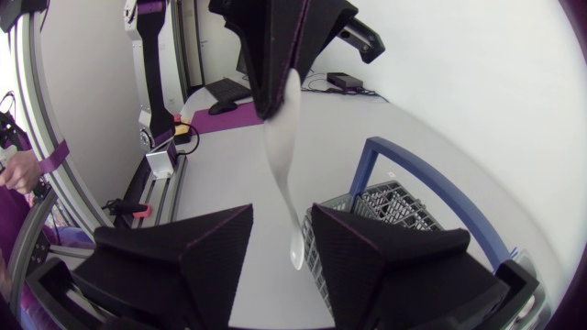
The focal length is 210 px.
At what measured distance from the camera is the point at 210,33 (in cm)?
356.0

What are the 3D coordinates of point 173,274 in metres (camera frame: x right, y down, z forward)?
(-0.031, 0.033, 0.045)

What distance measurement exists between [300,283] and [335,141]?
433mm

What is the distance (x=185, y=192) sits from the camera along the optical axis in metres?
0.441

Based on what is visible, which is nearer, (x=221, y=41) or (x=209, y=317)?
(x=209, y=317)

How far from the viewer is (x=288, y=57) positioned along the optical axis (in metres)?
0.066

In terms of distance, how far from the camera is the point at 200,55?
3802mm

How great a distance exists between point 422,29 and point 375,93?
1.477 feet

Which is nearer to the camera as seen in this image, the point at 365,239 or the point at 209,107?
the point at 365,239

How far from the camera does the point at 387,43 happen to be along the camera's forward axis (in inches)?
32.48

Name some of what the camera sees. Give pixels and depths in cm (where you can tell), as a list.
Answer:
- white plastic utensil (281, 137)
- blue handle (437, 181): 12.8 cm

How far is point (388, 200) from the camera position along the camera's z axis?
0.248 meters

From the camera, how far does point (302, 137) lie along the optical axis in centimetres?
63.9

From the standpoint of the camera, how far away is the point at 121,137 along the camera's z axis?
5.775 feet

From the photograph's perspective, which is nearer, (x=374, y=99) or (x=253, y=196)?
(x=253, y=196)

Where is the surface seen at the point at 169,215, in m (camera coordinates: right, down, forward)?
(-0.218, 0.116, 0.338)

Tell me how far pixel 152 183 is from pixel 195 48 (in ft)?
14.294

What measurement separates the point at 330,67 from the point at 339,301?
5.306 ft
